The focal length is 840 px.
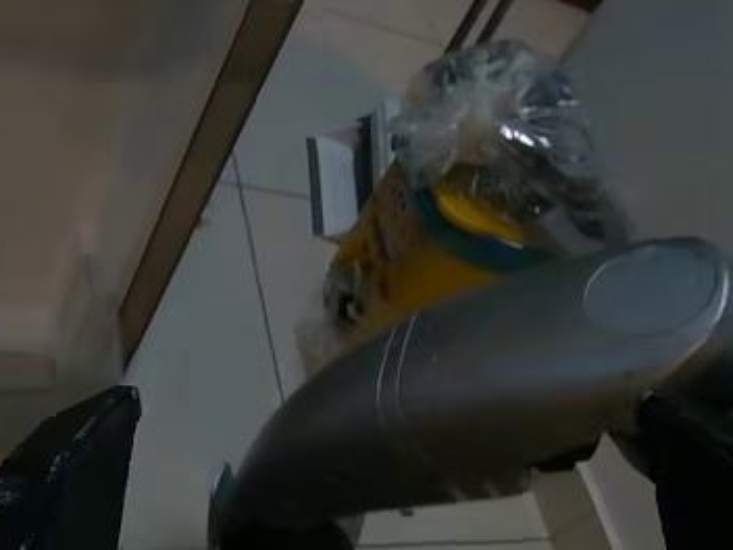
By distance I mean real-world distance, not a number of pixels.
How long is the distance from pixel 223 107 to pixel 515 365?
0.223m

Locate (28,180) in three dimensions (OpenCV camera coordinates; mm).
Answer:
(-193, -55, 475)

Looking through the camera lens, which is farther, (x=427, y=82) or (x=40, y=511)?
(x=427, y=82)

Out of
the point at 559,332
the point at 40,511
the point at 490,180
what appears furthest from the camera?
the point at 490,180

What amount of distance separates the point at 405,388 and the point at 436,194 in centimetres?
62.4

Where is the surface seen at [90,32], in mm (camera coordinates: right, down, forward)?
(-136, -120, 414)

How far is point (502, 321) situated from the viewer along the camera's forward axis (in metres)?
0.381

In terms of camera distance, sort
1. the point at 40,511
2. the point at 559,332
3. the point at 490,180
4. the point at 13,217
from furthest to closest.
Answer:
the point at 490,180 > the point at 13,217 > the point at 559,332 > the point at 40,511

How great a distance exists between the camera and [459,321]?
15.78 inches

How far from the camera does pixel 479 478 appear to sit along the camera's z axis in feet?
1.326

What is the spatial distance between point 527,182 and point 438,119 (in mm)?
132

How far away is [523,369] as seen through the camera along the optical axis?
0.365 metres

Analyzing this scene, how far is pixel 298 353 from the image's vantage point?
1125mm

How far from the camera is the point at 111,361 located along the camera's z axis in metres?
0.497

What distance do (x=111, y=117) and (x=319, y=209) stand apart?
89.9 centimetres

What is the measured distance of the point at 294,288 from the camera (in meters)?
1.198

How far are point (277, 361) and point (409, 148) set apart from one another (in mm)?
321

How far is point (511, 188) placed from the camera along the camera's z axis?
1.007 metres

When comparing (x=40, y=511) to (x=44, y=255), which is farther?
(x=44, y=255)

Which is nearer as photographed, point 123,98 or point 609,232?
point 123,98

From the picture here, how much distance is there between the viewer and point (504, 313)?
0.383m

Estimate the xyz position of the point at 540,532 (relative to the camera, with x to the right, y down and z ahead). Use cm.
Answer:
(24.3, 35.6, 115.6)

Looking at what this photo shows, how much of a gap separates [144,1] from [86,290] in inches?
7.44
